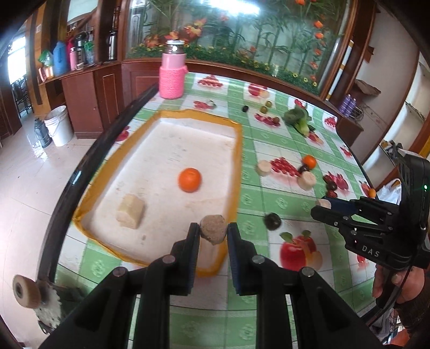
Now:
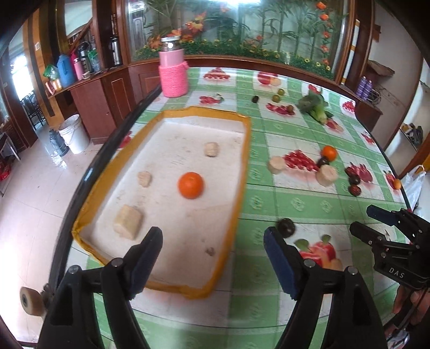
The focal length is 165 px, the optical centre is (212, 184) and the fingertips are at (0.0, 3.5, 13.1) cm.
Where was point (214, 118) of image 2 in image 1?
[208, 122]
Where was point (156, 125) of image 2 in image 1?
[153, 123]
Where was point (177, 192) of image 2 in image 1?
[176, 186]
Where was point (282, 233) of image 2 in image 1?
[270, 225]
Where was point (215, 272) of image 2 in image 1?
[217, 258]
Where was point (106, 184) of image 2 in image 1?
[107, 174]
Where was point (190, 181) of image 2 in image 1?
[190, 175]
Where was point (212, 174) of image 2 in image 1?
[207, 171]
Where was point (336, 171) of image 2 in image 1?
[315, 178]
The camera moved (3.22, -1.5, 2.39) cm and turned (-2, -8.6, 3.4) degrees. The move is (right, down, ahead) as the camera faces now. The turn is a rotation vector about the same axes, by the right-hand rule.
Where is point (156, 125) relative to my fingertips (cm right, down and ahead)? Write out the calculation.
Same point in image 1: (153, 123)
Lens distortion: small
Without the rotation = (153, 123) rotated by (2, 8.6, -3.4) degrees = (176, 122)
Parallax in x = 176 − 156 = 20 px
Pixels from centre = 176 − 212 = -36 px
Depth = (focal length × move right − pixels from centre × move ahead) / parallax = (165 × 3.22 − (-36) × 2.39) / 20 = (531.3 − (-86.04)) / 20 = 617.34 / 20 = 30.9 cm
Right of the camera ≈ -11.5 cm
Down from the camera ≈ -12.1 cm
Offset = (right, down, depth) − fingertips = (-11.5, -12.1, 30.9) − (0.0, 3.5, 13.1) = (-11.5, -15.6, 17.8) cm
Would closing now pinch that exact spot? no
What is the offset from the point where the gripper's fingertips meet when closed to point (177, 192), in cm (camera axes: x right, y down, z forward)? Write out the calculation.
Same point in image 1: (176, 186)
Lens distortion: small
Without the rotation = (176, 186) rotated by (2, 8.6, -3.4) degrees = (201, 182)
Parallax in x = 201 − 177 = 24 px
Pixels from centre = 201 − 212 = -11 px
Depth = (focal length × move right − pixels from centre × move ahead) / parallax = (165 × 3.22 − (-11) × 2.39) / 24 = (531.3 − (-26.29)) / 24 = 557.59 / 24 = 23.2 cm
Right of the camera = (x − centre x) × depth / focal length = (177 − 212) × 23.2 / 165 = -4.9 cm
Down from the camera = (y − centre y) × depth / focal length = (192 − 184) × 23.2 / 165 = 1.1 cm
Offset = (right, down, depth) − fingertips = (-4.9, 1.1, 23.2) − (0.0, 3.5, 13.1) = (-4.9, -2.4, 10.1) cm
Would closing now pinch that exact spot? no
